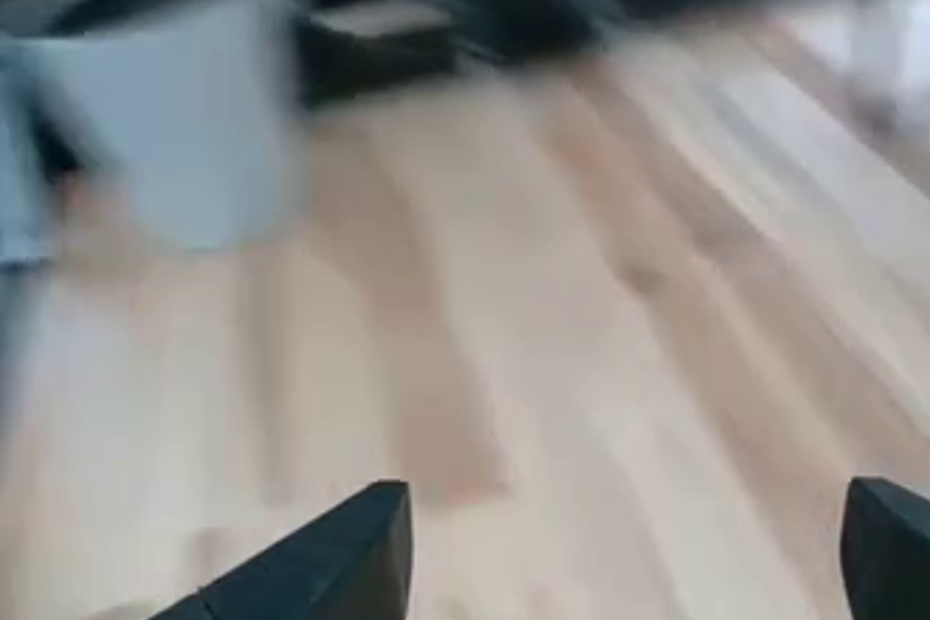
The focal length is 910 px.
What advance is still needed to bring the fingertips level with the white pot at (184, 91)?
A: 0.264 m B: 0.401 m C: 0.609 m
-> B
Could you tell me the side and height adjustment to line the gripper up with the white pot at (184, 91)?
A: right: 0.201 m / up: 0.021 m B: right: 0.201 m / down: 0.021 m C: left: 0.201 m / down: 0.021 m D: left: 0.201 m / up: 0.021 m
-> D
